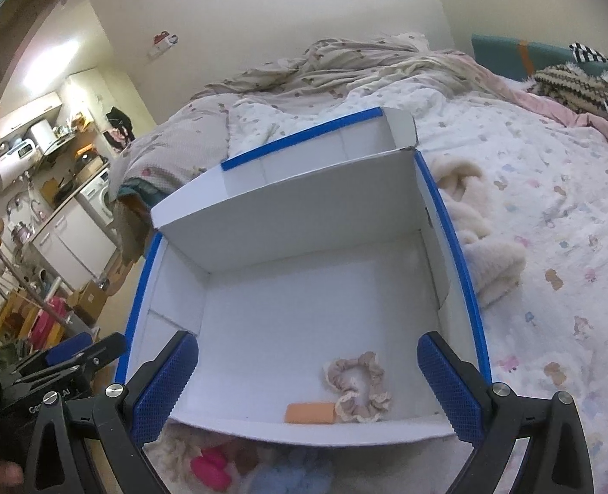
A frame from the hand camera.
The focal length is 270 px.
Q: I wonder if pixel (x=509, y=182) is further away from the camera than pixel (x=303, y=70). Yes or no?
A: no
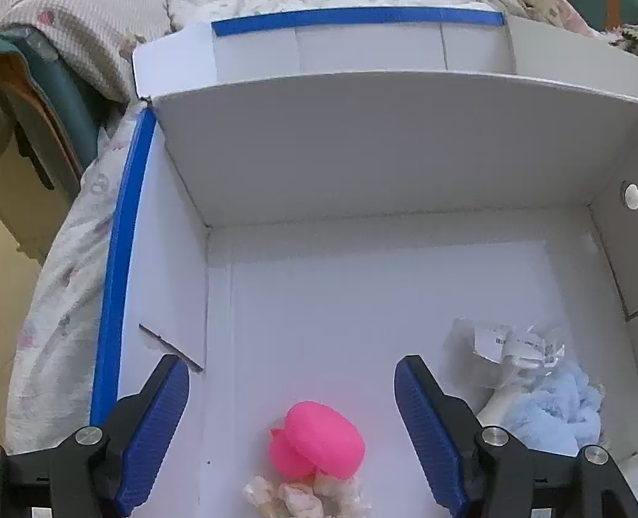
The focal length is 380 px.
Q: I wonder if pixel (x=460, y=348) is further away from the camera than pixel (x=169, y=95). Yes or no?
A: yes
